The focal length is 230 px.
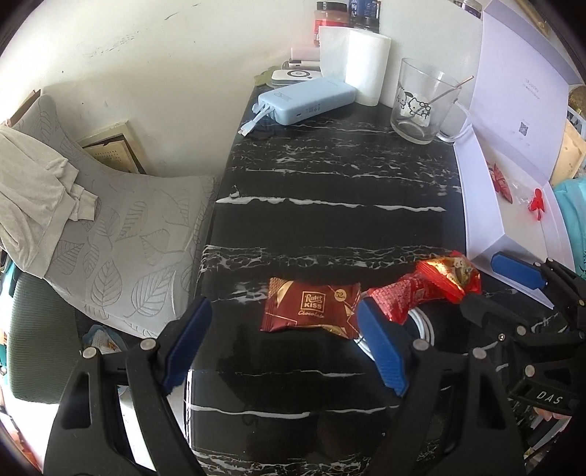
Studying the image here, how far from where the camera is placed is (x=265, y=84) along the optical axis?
35.6 cm

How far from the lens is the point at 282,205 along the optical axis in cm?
21.1

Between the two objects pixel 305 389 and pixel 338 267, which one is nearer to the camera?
pixel 305 389

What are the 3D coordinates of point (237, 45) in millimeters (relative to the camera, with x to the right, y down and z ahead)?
(-108, -427, 364)

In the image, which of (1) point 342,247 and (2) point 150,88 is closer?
(1) point 342,247

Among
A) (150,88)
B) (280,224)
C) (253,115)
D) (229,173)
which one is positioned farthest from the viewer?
(150,88)

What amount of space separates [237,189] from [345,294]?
145 millimetres

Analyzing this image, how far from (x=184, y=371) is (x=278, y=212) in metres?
0.158

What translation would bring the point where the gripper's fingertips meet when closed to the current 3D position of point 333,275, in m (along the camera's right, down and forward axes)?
(0.038, -0.003, 0.045)

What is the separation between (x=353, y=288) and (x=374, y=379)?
75mm

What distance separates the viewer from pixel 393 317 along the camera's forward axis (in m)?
0.133

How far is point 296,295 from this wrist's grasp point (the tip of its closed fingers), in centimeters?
3.0

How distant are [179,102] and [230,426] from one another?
66.7 cm

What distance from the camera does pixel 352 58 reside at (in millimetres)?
263

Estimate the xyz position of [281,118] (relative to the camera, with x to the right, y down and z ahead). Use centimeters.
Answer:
(-0.5, -15.3, 26.6)

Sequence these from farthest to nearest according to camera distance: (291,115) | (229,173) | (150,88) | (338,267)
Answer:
1. (150,88)
2. (291,115)
3. (229,173)
4. (338,267)

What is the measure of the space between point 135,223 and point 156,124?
302 millimetres

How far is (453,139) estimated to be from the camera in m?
0.252

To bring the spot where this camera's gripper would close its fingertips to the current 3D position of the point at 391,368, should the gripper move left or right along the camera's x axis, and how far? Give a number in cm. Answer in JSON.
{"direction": "right", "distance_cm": 4.0}

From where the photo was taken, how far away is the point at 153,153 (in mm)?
633

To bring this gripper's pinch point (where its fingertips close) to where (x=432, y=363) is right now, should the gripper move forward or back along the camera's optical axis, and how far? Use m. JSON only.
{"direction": "back", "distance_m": 0.072}

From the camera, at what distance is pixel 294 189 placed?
0.221 meters

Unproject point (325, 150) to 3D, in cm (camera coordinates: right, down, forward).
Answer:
(4.7, -10.1, 25.2)

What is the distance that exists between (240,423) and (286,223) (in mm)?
172

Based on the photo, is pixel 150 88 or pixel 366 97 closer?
pixel 366 97

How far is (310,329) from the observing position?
15.5 cm

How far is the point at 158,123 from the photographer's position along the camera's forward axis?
0.535 metres
